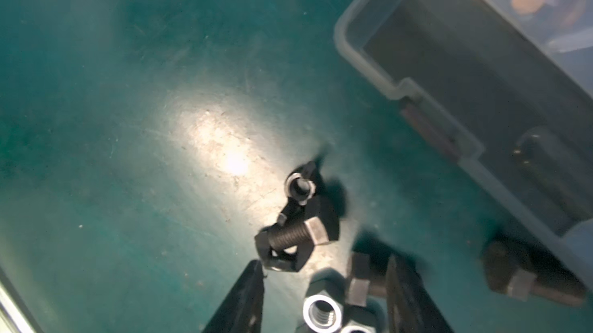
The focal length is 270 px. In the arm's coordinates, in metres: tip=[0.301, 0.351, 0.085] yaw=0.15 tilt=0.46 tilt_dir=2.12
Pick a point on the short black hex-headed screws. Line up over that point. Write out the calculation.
Short black hex-headed screws: at (296, 235)
Spot straight below the gripper: (343, 215)
Offset right in the image ≈ -0.025 m
Offset up in the image ≈ -0.007 m
Image right, in the arm's axes = (cos(yaw), sin(yaw)) = (cos(0.15), sin(0.15)) = (0.989, 0.149)
Image up, in the arm's axes = (-sin(yaw), cos(yaw)) = (-0.149, 0.989)
Move = offset right · image right + offset up · image up = -0.025 · (0.989, 0.149) + (-0.007) · (-0.149, 0.989) = (-0.024, -0.011) m
New position = tip + move = (0.301, 0.351) + (-0.024, -0.011) = (0.277, 0.340) m
Distance to move = √((-0.024)² + (-0.011)²) = 0.026 m
Lined up before moving (within 0.02 m)? 0.026 ≥ 0.02, so no
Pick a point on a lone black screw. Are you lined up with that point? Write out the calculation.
Lone black screw: at (515, 281)
Spot straight below the gripper: (343, 215)
Offset right in the image ≈ 0.083 m
Offset up in the image ≈ -0.017 m
Image right, in the arm's axes = (cos(yaw), sin(yaw)) = (cos(0.15), sin(0.15)) = (0.989, 0.149)
Image up, in the arm's axes = (-sin(yaw), cos(yaw)) = (-0.149, 0.989)
Move = offset right · image right + offset up · image up = 0.083 · (0.989, 0.149) + (-0.017) · (-0.149, 0.989) = (0.085, -0.004) m
New position = tip + move = (0.301, 0.351) + (0.085, -0.004) = (0.386, 0.347) m
Distance to move = √(0.085² + (-0.004)²) = 0.085 m
Lined up (within 0.02 m)? 0.085 ≥ 0.02, so no
